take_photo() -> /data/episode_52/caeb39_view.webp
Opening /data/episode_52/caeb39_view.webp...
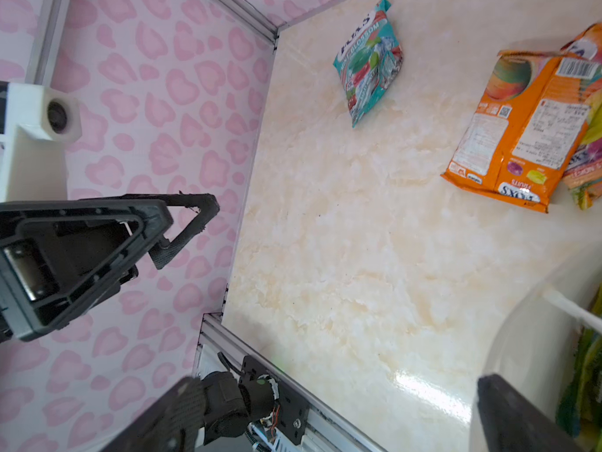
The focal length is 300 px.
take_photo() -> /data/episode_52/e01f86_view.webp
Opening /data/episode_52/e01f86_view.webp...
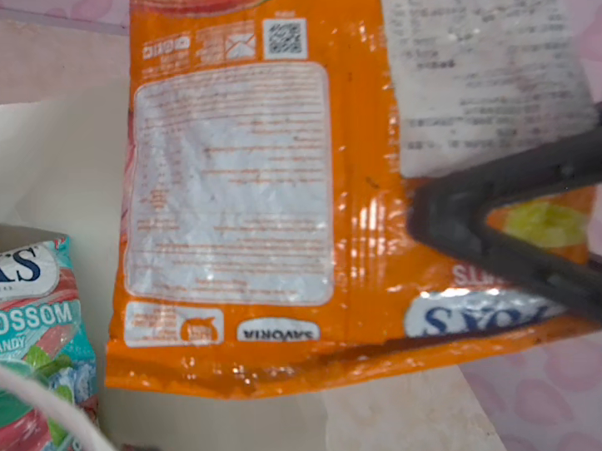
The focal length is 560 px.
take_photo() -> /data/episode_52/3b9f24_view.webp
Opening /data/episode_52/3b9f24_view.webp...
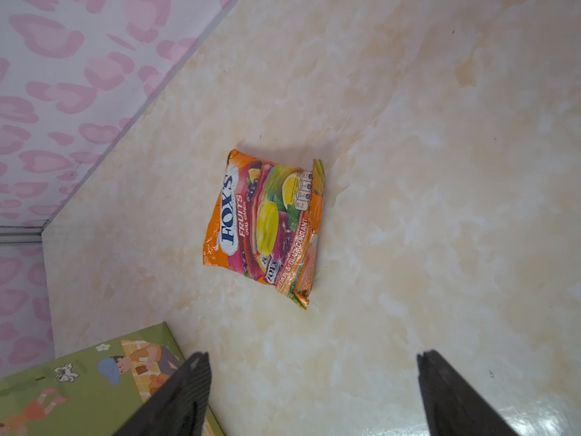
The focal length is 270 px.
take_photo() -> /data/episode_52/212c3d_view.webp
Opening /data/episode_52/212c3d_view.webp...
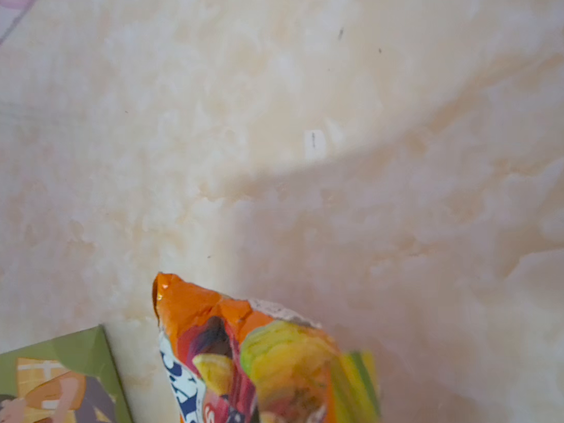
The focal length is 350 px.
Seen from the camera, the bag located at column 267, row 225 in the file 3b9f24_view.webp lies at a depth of 26.5 centimeters.
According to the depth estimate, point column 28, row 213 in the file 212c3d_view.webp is 40.0 centimeters from the camera.
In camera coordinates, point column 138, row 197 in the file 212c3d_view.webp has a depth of 27.0 centimeters.
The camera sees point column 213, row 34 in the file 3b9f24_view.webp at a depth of 37.3 centimeters.
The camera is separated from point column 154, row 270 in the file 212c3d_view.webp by 25.8 centimeters.
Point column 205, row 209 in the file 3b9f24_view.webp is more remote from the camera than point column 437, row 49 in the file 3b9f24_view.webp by 15.6 centimeters.
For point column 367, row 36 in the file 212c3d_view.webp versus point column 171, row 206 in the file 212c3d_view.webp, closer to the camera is point column 367, row 36 in the file 212c3d_view.webp.
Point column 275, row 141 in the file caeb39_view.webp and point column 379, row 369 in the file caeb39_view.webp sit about 50.3 centimeters from each other.
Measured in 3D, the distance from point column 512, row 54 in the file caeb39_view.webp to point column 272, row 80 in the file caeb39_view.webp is 56.4 centimeters.
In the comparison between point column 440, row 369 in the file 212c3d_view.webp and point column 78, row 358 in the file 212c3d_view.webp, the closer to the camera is point column 440, row 369 in the file 212c3d_view.webp.
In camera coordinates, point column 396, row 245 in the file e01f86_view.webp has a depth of 16.3 centimeters.
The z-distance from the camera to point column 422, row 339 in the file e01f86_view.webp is 16.9 centimeters.
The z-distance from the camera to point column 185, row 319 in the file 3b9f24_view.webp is 39.2 centimeters.
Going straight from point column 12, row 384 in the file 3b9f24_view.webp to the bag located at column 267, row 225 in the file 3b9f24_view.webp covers 26.7 centimeters.
